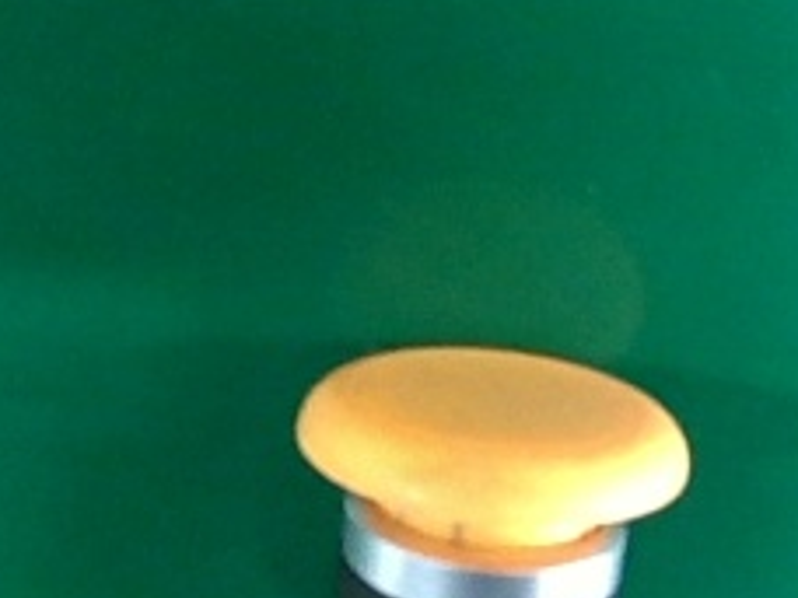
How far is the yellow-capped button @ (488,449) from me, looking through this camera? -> 5 in
